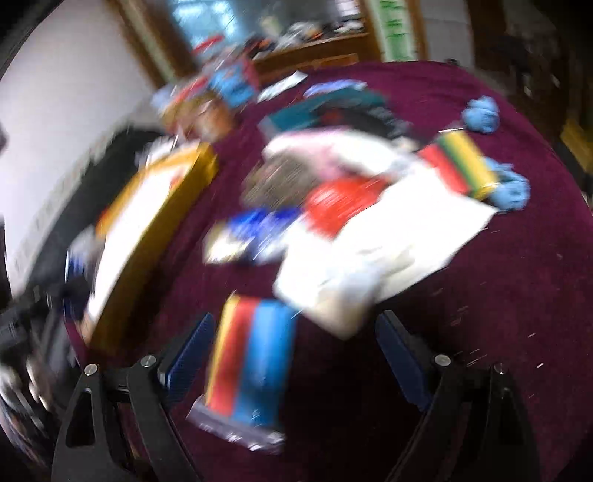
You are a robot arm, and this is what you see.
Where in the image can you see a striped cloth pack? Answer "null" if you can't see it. (x=252, y=363)
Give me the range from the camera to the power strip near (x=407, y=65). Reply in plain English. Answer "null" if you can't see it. null
